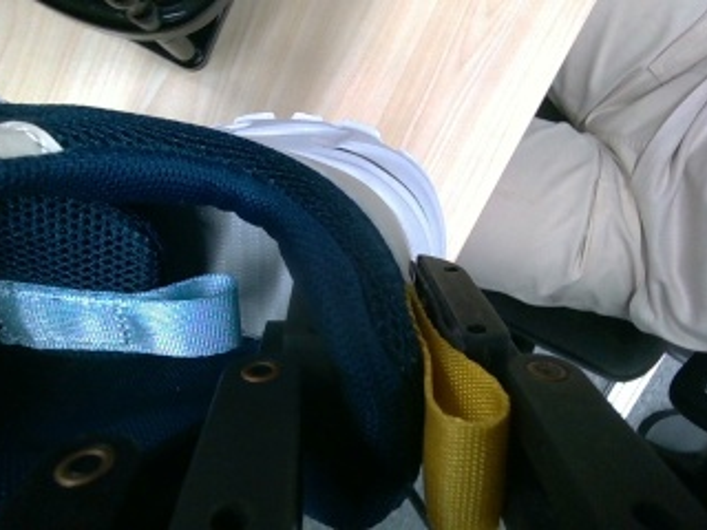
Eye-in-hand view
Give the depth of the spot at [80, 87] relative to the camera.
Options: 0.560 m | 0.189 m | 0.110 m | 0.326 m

0.326 m

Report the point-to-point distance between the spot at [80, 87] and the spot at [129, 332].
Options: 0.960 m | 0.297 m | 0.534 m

0.297 m

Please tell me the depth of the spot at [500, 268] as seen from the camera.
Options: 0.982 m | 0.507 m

0.507 m

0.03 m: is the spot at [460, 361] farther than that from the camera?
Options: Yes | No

Yes

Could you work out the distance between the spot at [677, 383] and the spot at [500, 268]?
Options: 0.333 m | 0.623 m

0.333 m

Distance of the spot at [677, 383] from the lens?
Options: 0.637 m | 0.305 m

0.637 m

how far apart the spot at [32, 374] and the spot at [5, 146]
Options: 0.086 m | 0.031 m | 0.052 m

0.052 m

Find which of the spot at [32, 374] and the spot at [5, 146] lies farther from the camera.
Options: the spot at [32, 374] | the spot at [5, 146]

the spot at [32, 374]

